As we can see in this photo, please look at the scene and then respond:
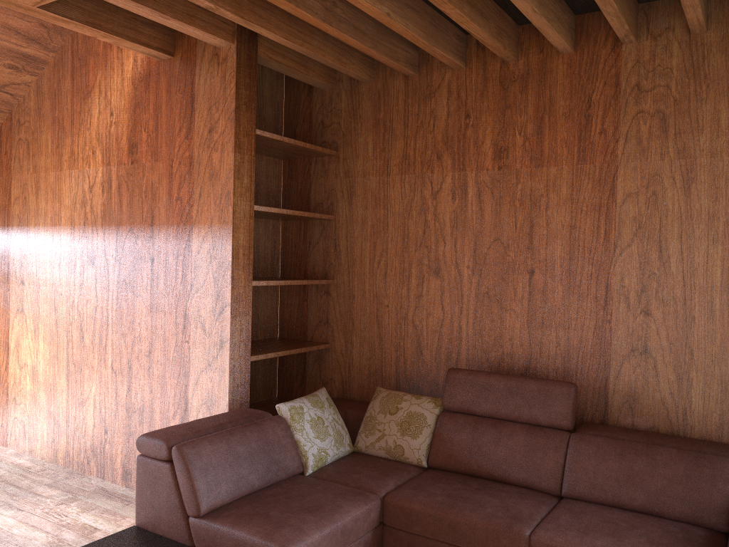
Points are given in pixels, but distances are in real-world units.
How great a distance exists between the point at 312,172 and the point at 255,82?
0.81 m

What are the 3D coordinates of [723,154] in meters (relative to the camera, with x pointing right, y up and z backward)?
(1.47, 0.52, -2.67)

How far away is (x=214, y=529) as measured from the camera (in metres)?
2.30

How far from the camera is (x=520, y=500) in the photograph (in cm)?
258

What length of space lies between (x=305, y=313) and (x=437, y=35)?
1771 millimetres

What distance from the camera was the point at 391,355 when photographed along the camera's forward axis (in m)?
3.54

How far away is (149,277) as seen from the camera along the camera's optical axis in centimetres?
335

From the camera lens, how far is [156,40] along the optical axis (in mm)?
3146

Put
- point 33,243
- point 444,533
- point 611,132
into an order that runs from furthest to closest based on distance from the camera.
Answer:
point 33,243, point 611,132, point 444,533

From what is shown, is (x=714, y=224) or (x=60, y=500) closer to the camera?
(x=714, y=224)

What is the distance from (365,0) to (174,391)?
2.09 m

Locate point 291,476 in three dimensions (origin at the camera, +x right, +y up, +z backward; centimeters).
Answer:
(-37, -88, -280)

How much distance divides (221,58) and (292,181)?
998 millimetres

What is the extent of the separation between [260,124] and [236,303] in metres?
1.25

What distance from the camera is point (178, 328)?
3230 millimetres

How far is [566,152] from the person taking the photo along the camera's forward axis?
302 centimetres

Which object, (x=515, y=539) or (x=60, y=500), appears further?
(x=60, y=500)

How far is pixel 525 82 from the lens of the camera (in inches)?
123

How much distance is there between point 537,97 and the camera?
3.09 metres

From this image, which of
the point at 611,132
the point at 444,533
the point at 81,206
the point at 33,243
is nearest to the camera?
the point at 444,533

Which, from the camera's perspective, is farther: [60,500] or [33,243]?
[33,243]

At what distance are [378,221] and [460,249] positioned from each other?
21.1 inches

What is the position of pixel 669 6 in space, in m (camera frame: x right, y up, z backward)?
(1.30, 1.19, -2.77)
